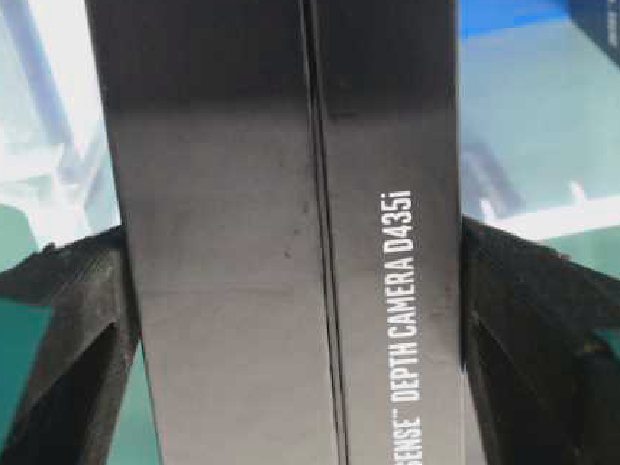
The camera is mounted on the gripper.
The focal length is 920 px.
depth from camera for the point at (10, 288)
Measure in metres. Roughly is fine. 0.12 metres
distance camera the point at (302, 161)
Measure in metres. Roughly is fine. 0.15 metres
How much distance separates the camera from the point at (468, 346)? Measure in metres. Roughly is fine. 0.16 metres
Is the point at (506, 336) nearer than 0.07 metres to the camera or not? no
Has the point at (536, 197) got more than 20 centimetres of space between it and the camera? yes
